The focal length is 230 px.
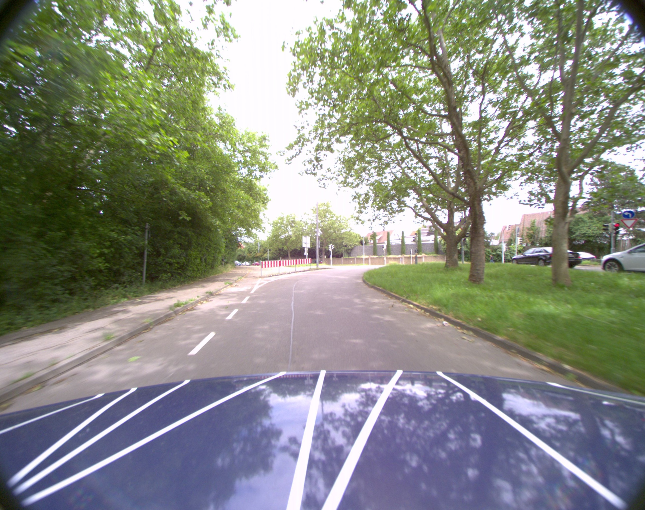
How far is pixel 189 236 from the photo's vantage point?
40.4ft

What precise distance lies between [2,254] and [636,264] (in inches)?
813

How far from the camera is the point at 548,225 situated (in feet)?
28.4

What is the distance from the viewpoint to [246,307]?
7.32 metres

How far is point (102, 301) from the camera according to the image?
722 cm

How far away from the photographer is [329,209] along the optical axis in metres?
46.6

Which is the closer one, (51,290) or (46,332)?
(46,332)

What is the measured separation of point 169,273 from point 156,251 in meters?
1.41

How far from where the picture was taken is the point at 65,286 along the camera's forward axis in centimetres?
616

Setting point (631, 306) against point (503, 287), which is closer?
point (631, 306)

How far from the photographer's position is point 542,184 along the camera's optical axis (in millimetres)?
14593

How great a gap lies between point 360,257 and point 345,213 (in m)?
13.3

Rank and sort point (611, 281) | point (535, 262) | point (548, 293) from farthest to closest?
point (535, 262) → point (611, 281) → point (548, 293)

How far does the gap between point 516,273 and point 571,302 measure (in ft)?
19.4

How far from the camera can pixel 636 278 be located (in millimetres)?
7672

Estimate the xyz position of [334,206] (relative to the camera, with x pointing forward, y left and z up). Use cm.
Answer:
(4838, -228, 1095)

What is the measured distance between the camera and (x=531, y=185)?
16749mm

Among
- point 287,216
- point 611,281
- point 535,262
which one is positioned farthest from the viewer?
point 287,216

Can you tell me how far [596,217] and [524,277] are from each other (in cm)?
3967

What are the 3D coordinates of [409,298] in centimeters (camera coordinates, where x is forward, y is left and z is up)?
(677, -255, -124)

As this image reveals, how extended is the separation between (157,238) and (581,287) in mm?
17011

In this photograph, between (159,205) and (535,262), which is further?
(535,262)

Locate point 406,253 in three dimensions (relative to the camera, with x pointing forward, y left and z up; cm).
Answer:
(4857, -1772, 80)
